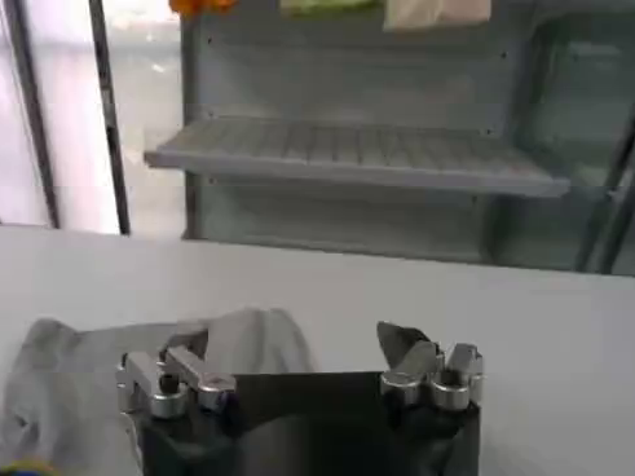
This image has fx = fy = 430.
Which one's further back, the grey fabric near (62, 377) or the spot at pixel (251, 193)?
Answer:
The spot at pixel (251, 193)
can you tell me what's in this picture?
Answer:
a robot gripper is over a white table with a crumpled grey cloth on it, and there's a shelf behind with some colourful items above it.
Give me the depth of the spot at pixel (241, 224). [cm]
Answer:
Around 136.8 cm
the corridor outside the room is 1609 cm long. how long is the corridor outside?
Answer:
it's 1609 cm long.
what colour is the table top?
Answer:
the table top is white.
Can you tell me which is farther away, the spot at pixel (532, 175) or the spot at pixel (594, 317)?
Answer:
The spot at pixel (532, 175)
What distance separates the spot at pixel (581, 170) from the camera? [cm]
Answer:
Around 89.8 cm
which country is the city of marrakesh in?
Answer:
morocco
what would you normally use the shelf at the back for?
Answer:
storing or displaying things
